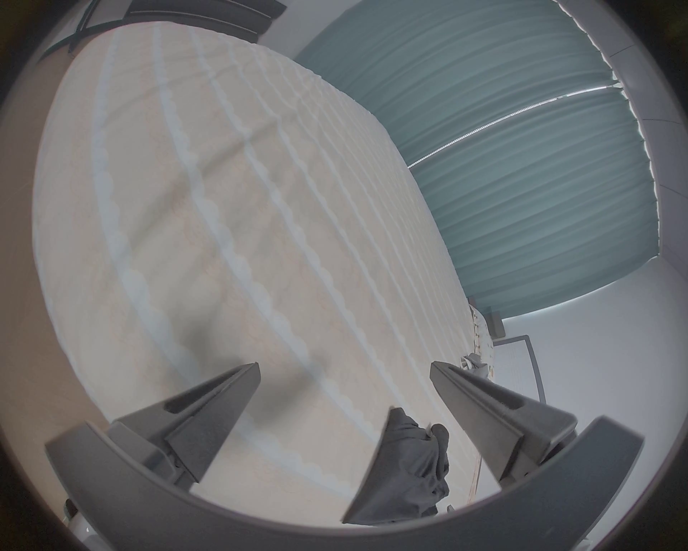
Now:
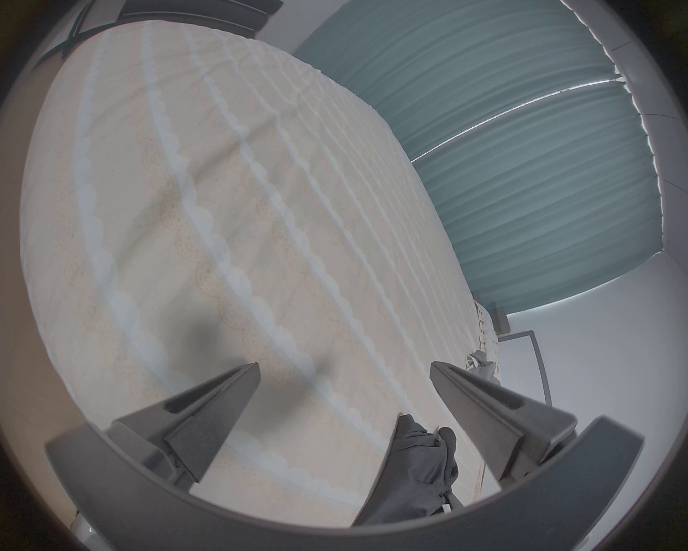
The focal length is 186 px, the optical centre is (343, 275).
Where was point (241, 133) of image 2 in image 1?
[245, 134]
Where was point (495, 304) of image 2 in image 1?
[491, 309]
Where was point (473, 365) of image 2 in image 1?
[467, 367]
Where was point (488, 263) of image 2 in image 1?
[483, 267]
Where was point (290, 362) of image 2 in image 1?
[285, 345]
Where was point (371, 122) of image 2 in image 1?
[369, 128]
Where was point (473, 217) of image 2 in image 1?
[468, 222]
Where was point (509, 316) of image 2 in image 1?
[504, 321]
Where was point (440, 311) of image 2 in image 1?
[433, 311]
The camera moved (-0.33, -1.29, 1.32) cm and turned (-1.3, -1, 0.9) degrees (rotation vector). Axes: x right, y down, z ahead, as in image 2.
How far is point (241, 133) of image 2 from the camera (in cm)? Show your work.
Match in image 1: (245, 134)
Lens distortion: too large to triangulate
Depth by eye ≈ 15.4 cm
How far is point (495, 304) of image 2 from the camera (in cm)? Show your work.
Match in image 1: (491, 309)
Lens distortion: too large to triangulate
Depth by eye ≈ 151.5 cm
